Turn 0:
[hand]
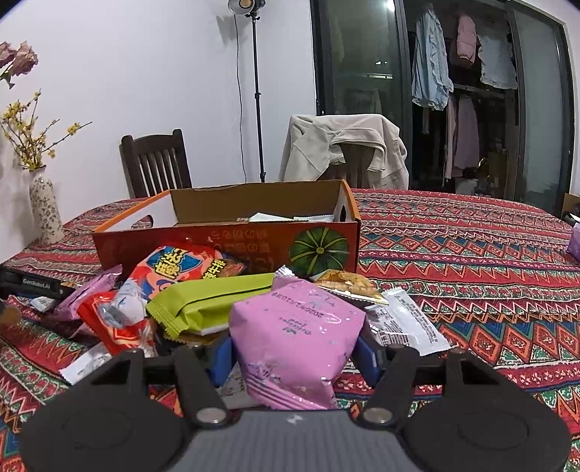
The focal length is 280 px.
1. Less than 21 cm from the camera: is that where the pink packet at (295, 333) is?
yep
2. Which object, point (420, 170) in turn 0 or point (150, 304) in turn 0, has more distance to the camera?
point (420, 170) in turn 0
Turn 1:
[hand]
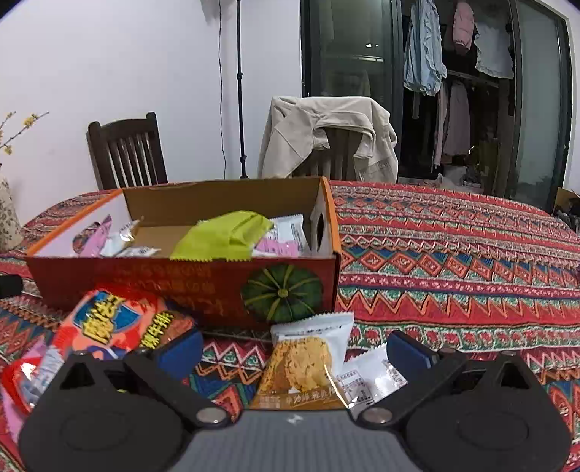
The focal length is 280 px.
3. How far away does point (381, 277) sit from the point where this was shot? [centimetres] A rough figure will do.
28
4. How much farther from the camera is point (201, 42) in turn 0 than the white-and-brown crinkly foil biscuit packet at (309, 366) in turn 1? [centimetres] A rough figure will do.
117
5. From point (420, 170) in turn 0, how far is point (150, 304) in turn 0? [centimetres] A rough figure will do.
337
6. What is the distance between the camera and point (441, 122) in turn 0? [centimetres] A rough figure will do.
267
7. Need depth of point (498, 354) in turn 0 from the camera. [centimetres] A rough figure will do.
17
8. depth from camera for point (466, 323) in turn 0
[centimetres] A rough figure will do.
21
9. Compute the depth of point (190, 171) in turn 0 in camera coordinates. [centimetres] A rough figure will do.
137
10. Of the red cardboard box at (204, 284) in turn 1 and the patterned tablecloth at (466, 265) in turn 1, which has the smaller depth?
red cardboard box
